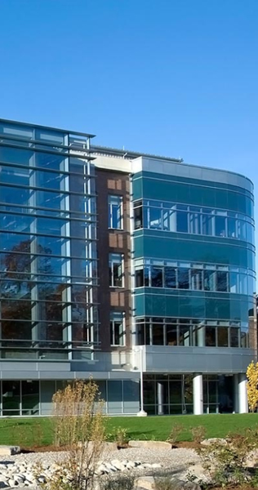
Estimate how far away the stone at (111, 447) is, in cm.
2160.2
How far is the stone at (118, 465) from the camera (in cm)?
1842.2
